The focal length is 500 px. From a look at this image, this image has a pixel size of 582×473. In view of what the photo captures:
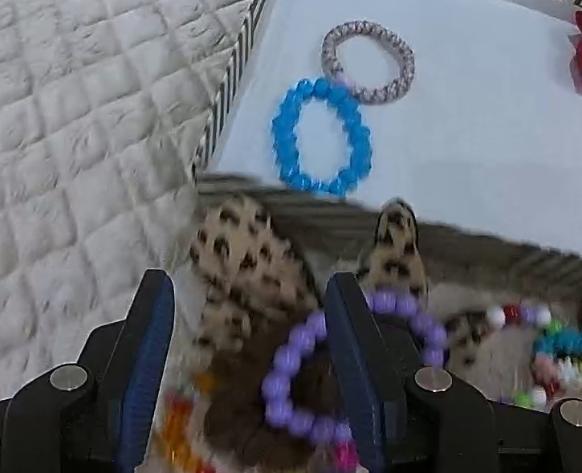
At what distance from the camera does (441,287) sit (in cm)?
22.3

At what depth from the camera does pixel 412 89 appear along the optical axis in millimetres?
269

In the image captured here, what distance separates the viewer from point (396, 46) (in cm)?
27.6

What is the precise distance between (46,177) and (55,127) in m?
0.033

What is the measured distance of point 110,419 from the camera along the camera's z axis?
0.237 ft

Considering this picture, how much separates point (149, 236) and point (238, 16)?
0.519 ft

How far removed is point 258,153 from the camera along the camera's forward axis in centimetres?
24.1

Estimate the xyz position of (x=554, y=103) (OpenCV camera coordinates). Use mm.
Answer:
(170, -79, 277)

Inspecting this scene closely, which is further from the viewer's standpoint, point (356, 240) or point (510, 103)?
point (510, 103)

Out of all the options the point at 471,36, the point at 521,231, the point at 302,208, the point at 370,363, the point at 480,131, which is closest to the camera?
the point at 370,363

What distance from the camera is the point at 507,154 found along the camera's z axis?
25.5 centimetres

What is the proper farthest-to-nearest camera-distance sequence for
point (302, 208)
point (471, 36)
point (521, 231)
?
point (471, 36), point (521, 231), point (302, 208)

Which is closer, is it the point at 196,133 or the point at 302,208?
the point at 302,208

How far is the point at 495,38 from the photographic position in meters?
0.297

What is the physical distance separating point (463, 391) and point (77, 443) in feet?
0.208

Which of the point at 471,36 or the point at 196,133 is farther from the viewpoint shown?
the point at 471,36

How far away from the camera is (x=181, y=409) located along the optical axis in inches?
7.15

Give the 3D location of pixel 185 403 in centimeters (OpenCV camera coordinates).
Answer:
(-4.0, 6.6, 18.3)

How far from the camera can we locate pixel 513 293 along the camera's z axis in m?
0.224

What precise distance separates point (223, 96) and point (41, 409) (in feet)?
0.584

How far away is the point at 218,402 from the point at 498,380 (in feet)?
0.402

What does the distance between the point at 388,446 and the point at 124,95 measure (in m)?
0.242

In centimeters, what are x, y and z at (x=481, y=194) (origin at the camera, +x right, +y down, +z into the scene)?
(9.9, -1.9, 24.4)
